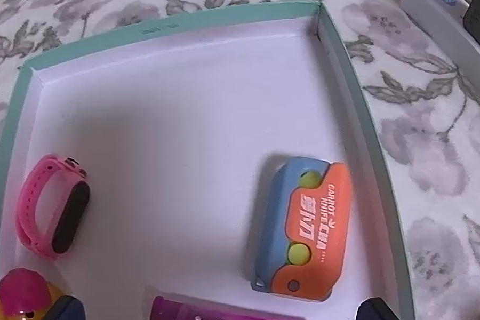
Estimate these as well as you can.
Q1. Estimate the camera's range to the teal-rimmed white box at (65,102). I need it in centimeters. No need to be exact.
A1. around 22 cm

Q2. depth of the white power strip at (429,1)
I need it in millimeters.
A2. around 184 mm

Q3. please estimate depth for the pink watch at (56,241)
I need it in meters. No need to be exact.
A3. around 0.17 m

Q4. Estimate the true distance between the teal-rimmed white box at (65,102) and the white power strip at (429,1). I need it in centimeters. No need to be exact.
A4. around 30 cm

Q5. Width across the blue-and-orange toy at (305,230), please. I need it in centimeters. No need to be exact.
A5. around 4 cm

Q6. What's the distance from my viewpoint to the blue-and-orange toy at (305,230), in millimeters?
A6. around 146 mm

